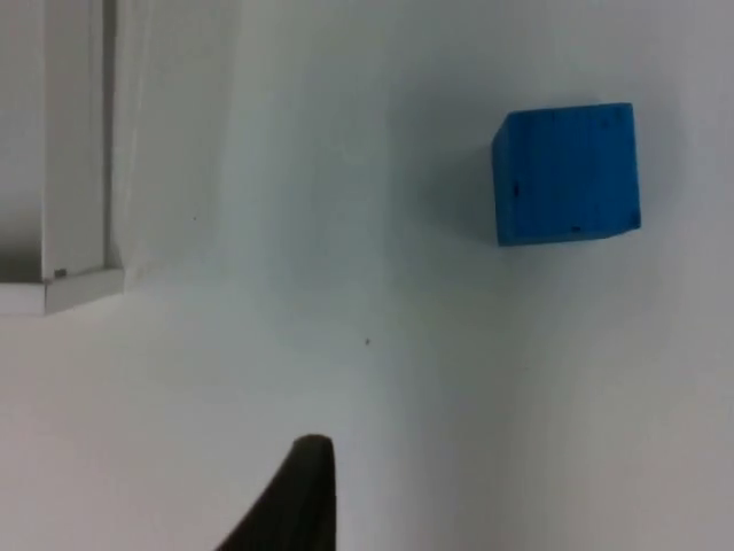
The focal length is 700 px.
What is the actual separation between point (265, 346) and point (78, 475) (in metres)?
0.108

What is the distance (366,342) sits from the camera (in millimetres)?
327

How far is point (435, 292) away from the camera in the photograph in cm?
32.5

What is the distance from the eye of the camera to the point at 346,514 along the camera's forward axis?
12.92 inches

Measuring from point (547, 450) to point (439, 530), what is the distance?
62mm

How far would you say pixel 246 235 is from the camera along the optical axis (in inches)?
12.95

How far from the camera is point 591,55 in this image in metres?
0.321

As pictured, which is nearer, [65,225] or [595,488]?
[65,225]

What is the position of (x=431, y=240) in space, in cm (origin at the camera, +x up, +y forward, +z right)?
(2.6, 32.5, 3.1)

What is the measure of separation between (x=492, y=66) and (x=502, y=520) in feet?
0.688

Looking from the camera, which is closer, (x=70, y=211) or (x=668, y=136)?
(x=70, y=211)

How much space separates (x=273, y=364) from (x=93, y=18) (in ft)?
0.587

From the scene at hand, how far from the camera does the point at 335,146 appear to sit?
1.072ft

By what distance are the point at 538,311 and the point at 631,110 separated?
0.316 ft

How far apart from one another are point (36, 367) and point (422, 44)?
0.776ft

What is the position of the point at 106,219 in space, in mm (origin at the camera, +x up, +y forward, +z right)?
(36, 333, -123)

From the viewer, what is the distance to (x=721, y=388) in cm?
32.0

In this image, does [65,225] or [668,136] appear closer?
[65,225]

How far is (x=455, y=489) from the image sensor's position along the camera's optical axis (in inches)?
12.82

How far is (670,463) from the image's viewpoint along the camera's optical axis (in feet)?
1.053

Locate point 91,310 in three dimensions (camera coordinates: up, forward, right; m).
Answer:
(-0.007, 0.333, -0.130)
